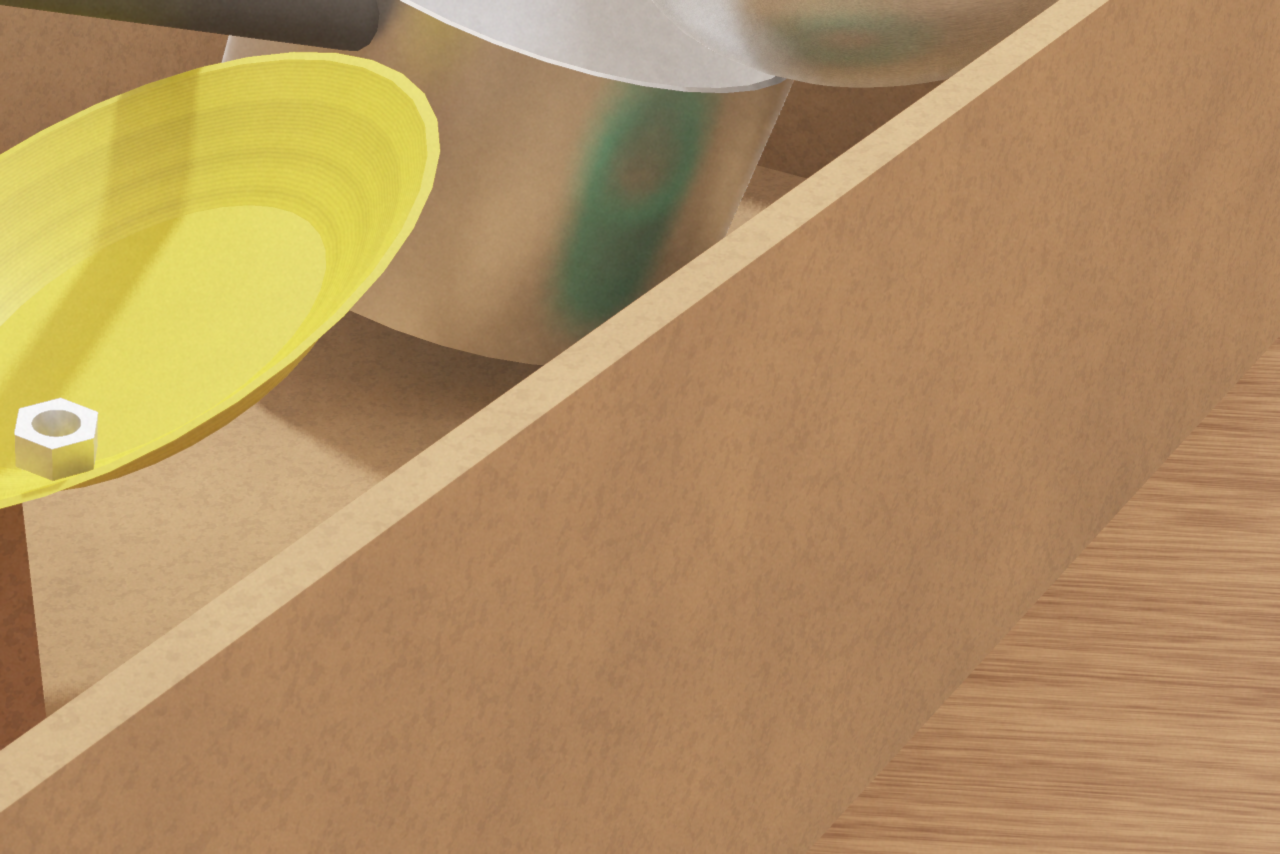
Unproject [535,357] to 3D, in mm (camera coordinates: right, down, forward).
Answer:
(-31, -21, 805)

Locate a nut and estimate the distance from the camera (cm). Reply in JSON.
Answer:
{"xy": [56, 439], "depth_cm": 55.9}

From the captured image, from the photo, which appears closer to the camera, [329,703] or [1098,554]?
[329,703]

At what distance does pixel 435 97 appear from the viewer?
2.493 feet

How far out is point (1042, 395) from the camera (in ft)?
2.27

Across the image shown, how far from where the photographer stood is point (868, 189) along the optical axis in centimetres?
56.5

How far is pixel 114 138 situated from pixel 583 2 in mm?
264

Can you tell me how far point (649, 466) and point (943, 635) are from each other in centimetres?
18.7

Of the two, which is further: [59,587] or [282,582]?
[59,587]

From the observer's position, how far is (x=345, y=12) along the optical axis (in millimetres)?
744

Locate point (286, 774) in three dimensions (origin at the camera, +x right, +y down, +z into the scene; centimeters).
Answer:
(-5.6, 5.5, 43.3)

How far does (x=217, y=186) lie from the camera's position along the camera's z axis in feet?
2.20

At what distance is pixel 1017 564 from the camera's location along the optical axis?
71.3cm

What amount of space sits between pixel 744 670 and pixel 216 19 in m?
0.24

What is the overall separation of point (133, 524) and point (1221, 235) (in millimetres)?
323

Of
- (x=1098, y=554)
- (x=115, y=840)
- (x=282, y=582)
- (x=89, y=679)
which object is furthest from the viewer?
(x=1098, y=554)

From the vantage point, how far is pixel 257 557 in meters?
0.74

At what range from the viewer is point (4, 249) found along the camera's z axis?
0.68 m
